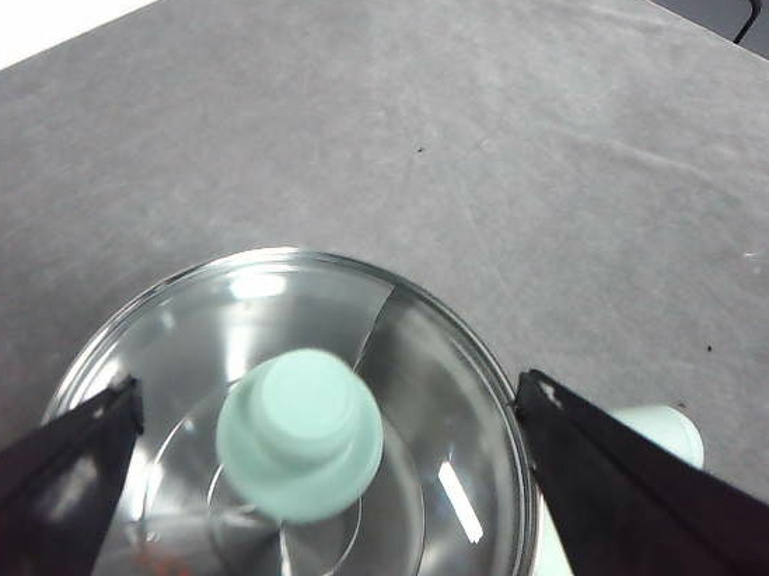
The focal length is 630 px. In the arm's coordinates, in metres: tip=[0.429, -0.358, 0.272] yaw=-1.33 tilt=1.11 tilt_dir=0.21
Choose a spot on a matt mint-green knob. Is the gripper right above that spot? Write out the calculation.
Matt mint-green knob: pixel (300, 425)
Spot straight below the gripper: (321, 525)
Gap right in the picture ~ -0.007 m
Gap up in the picture ~ 0.018 m
Picture right, in the arm's axes = (cos(yaw), sin(yaw)) = (cos(-1.33), sin(-1.33)) = (0.238, -0.971)
Picture up, in the arm's axes = (-sin(yaw), cos(yaw)) = (0.971, 0.238)
Move = gap right * picture right + gap up * picture up = -0.007 * (0.238, -0.971) + 0.018 * (0.971, 0.238) = (0.016, 0.011) m
Target = tip + move = (0.429, -0.358) + (0.016, 0.011) = (0.445, -0.347) m
Distance to move = sqrt(0.016**2 + 0.011**2) = 0.019 m
Lined up (within 0.02 m)? 0.019 < 0.02, so yes
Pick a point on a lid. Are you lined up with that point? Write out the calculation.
Lid: pixel (234, 313)
Spot straight below the gripper: (321, 525)
Gap right in the picture ~ -0.033 m
Gap up in the picture ~ 0.082 m
Picture right, in the arm's axes = (cos(yaw), sin(yaw)) = (cos(-1.33), sin(-1.33)) = (0.238, -0.971)
Picture up, in the arm's axes = (-sin(yaw), cos(yaw)) = (0.971, 0.238)
Move = gap right * picture right + gap up * picture up = -0.033 * (0.238, -0.971) + 0.082 * (0.971, 0.238) = (0.072, 0.052) m
Target = tip + move = (0.429, -0.358) + (0.072, 0.052) = (0.501, -0.306) m
Distance to move = sqrt(0.072**2 + 0.052**2) = 0.089 m
Lined up (within 0.02 m)? 0.089 >= 0.02, so no
